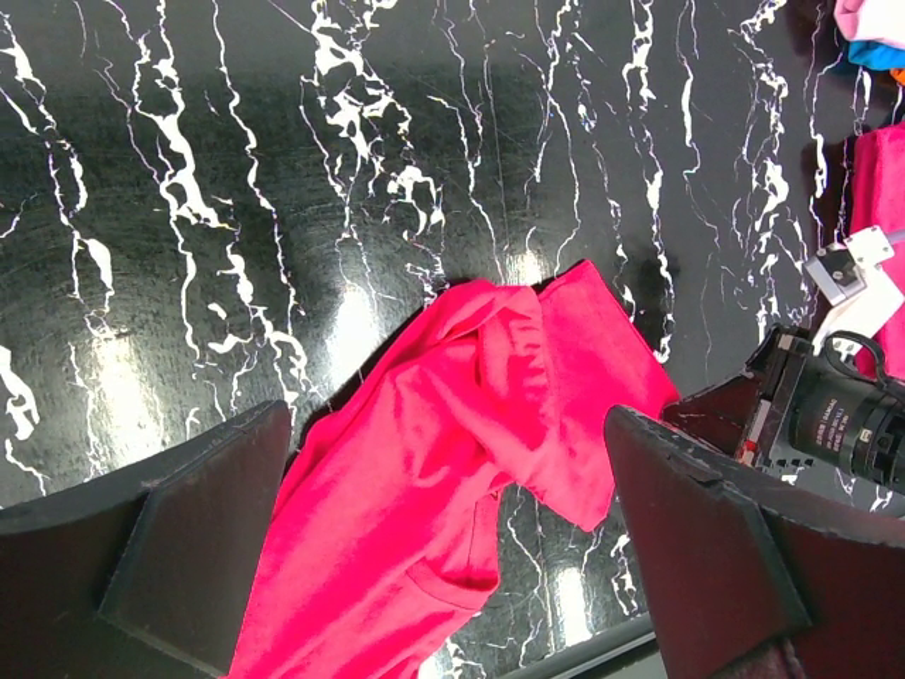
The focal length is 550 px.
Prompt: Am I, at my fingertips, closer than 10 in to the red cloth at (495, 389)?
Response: yes

